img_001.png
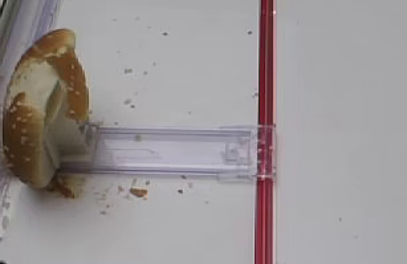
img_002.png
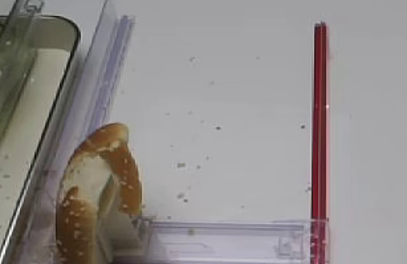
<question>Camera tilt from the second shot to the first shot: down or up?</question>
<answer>down</answer>
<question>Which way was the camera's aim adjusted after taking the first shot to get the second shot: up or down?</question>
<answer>up</answer>
